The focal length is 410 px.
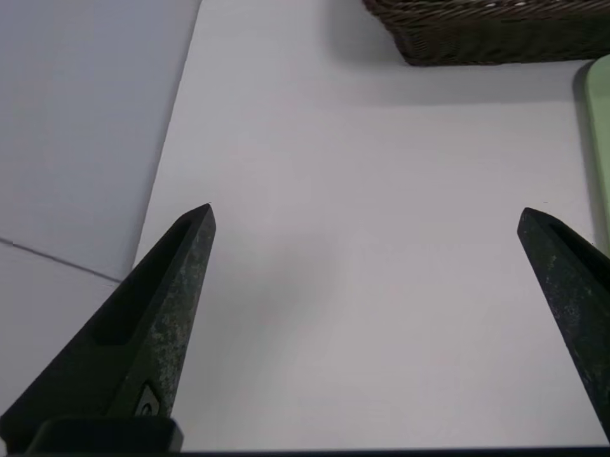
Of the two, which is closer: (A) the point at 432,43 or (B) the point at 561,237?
(B) the point at 561,237

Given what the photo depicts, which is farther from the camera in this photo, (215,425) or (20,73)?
(215,425)

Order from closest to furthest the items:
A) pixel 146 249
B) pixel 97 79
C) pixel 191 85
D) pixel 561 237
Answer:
1. pixel 561 237
2. pixel 97 79
3. pixel 146 249
4. pixel 191 85

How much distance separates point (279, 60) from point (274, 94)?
1.87 inches

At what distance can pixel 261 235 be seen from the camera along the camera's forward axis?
15.40 inches

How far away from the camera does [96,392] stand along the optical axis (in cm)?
6.6

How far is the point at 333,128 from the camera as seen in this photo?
41.7 centimetres

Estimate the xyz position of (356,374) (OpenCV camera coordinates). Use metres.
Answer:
(0.042, 0.117, 0.325)

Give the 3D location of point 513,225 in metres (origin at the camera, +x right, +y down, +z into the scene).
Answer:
(0.179, -0.002, 0.338)

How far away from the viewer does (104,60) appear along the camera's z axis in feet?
1.239

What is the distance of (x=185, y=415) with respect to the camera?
0.347 meters

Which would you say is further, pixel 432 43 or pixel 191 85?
pixel 191 85

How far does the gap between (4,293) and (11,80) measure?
0.477ft

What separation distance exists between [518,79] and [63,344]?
470mm

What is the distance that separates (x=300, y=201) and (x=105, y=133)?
184mm

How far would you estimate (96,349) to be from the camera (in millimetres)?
74

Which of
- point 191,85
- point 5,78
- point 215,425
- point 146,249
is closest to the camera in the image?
point 5,78

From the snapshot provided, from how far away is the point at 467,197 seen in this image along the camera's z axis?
35.7 cm

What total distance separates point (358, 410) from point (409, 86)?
0.312 meters

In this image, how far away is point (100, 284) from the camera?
37.9cm

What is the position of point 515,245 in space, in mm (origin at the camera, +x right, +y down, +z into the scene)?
(178, 15, 331)

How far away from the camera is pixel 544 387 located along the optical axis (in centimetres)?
28.9

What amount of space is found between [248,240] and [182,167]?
0.119 metres
